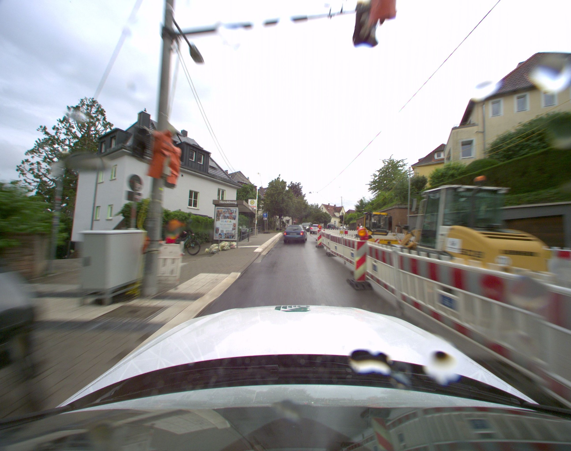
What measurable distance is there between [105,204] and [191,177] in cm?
662

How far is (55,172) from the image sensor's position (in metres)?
6.23

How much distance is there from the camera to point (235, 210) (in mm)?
12308

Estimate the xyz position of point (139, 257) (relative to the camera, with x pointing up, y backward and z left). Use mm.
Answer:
(-717, -4617, 3249)

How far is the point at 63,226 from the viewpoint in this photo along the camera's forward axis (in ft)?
20.7

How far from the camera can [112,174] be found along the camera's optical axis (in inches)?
642

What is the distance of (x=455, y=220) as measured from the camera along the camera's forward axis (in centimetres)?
495

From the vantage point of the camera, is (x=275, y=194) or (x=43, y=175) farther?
(x=43, y=175)

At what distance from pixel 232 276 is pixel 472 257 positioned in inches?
225

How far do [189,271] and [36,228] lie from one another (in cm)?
388

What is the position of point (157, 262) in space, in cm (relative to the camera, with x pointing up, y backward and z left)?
(-81, -458, 283)

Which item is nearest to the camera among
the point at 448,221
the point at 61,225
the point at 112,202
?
the point at 448,221

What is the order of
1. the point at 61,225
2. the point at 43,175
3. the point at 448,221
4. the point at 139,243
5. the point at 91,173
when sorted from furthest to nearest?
1. the point at 43,175
2. the point at 91,173
3. the point at 61,225
4. the point at 448,221
5. the point at 139,243

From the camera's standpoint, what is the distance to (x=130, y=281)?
4417mm

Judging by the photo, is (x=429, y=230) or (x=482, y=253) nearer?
(x=482, y=253)

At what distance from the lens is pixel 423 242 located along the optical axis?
5.99 m

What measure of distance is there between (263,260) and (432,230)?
20.1ft

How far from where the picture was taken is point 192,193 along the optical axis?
773 inches

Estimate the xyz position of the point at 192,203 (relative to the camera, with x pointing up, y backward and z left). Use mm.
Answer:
(1888, -19722, 8947)

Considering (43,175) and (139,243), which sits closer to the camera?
(139,243)

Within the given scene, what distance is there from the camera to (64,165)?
6.07 m

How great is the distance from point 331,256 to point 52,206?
926 centimetres

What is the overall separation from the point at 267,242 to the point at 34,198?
11133mm
